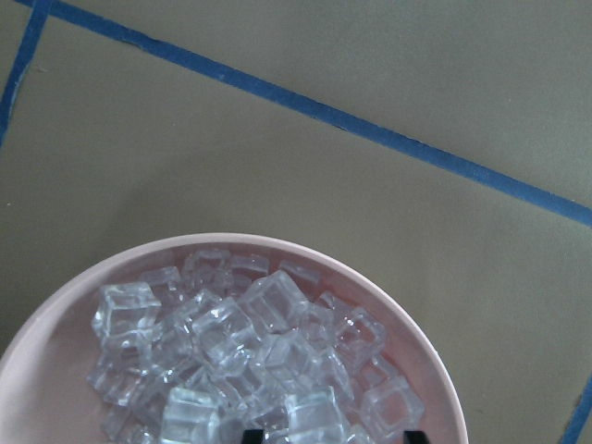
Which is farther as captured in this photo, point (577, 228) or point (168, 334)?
point (577, 228)

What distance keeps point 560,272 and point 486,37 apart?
15.3cm

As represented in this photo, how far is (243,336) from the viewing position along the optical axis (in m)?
0.204

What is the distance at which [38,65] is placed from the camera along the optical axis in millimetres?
256

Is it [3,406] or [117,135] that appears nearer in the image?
[3,406]

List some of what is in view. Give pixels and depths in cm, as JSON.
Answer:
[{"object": "ice cubes", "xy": [251, 342], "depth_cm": 20.4}]

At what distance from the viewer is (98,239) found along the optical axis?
10.42 inches

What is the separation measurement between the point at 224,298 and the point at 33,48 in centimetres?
19.2

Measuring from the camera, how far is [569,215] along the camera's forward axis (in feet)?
0.873

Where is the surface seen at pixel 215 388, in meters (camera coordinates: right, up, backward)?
(-0.038, -0.080, -0.202)

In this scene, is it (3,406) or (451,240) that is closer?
(3,406)

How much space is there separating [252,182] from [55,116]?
0.412 ft

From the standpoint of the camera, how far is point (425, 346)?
0.557 ft

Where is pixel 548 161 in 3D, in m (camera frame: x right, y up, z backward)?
(0.155, 0.037, -0.263)

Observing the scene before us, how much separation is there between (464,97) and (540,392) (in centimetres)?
19.5

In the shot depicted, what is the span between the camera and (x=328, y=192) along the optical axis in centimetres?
26.3

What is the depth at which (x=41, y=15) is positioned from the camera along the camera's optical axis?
254 mm

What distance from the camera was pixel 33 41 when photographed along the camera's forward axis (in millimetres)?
255
